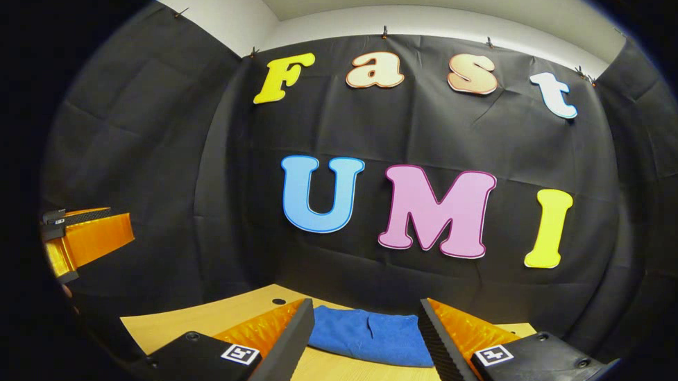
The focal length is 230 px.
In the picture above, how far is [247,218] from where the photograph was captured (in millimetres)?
975

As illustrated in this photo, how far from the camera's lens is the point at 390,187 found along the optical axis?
2.417 ft

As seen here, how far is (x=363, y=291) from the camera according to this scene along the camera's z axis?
2.465 ft

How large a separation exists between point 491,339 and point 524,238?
73.4 centimetres

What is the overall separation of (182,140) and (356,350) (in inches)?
47.94

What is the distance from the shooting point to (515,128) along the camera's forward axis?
1.909ft

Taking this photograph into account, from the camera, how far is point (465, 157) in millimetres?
647

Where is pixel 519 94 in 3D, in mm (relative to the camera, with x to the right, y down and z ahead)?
(688, -458, 579)

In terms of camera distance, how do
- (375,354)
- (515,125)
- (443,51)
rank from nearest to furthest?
(375,354), (515,125), (443,51)

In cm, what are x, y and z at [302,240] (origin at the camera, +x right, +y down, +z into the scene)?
(-14.9, 22.2, 85.3)

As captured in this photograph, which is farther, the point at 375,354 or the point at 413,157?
the point at 413,157

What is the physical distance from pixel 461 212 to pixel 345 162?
451 millimetres

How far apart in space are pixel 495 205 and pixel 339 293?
686mm

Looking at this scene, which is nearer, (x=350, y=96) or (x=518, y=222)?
(x=518, y=222)

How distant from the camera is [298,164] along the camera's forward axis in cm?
86.8

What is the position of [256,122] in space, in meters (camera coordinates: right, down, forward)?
(-0.418, -0.385, 1.012)

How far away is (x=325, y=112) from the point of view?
0.86m

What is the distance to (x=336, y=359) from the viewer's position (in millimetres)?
434

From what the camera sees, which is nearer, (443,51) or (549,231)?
(549,231)

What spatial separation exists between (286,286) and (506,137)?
1115mm

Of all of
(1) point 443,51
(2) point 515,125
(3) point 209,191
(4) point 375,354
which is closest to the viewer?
(4) point 375,354

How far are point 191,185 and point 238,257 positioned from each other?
0.48m

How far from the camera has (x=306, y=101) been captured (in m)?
0.91
